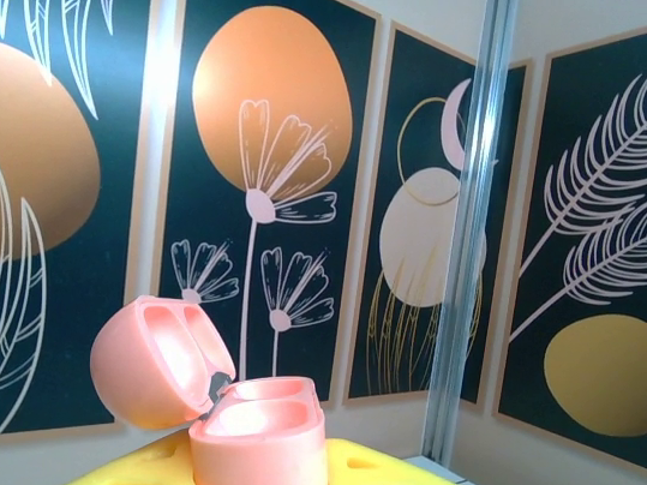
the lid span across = 0.8 inches
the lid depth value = 2.7 inches
